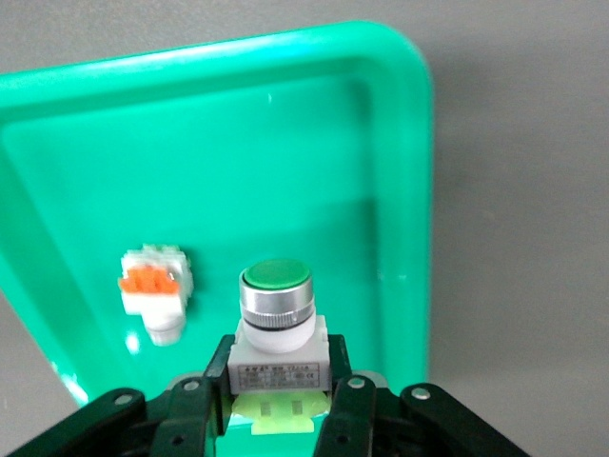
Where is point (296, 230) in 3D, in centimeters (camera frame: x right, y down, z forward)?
(-0.7, -0.1, 24.1)

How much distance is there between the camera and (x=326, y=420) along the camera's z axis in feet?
0.30

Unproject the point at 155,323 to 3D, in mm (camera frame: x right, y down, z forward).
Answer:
(-99, 59, 240)

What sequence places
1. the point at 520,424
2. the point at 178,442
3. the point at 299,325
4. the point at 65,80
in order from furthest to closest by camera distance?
the point at 520,424
the point at 65,80
the point at 299,325
the point at 178,442

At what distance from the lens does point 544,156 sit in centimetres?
21.9

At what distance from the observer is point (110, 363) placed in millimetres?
289

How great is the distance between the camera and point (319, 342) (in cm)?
14.0

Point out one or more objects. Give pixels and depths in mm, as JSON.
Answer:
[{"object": "green tray", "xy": [239, 125], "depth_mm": 209}]

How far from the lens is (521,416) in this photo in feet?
1.08

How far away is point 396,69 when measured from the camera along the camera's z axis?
0.17 meters

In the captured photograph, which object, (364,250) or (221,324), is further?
(221,324)

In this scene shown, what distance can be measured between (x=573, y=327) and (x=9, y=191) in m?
0.40

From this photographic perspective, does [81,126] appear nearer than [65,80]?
No

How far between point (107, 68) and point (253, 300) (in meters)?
0.13

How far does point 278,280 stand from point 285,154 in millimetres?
106

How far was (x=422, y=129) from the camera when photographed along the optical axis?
0.598 feet

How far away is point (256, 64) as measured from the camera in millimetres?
173

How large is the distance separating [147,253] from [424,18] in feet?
0.68
